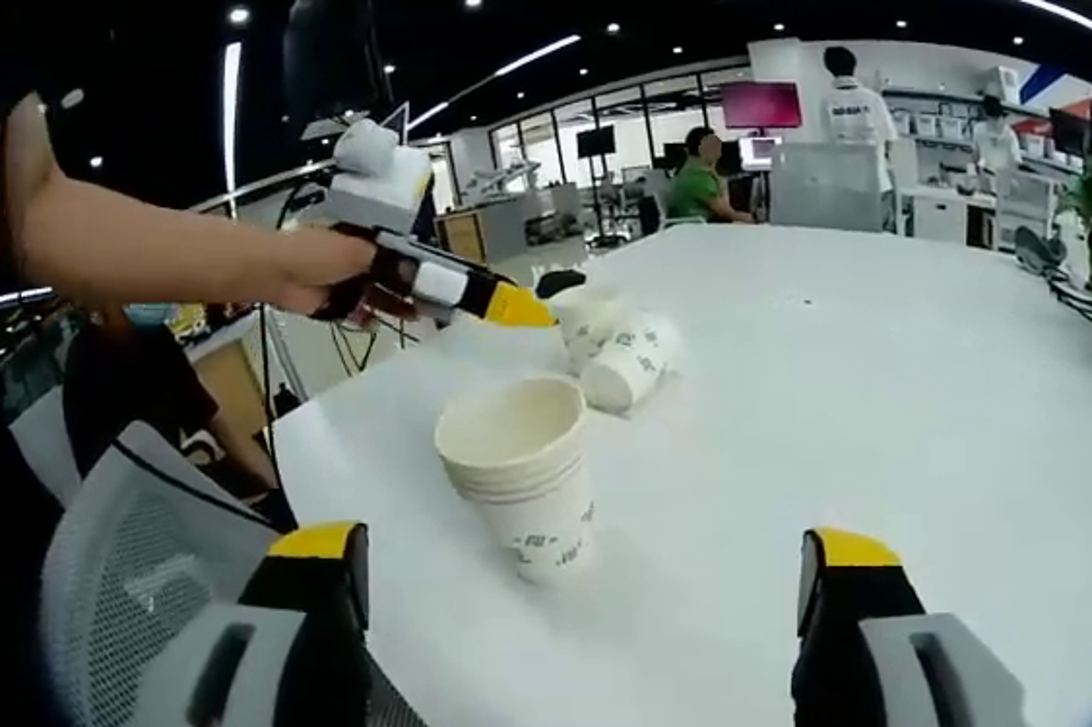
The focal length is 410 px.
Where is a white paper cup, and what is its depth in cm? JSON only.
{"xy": [586, 311], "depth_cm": 40.0}
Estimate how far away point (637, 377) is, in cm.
34.2
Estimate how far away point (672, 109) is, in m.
4.930
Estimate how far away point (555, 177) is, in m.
5.365
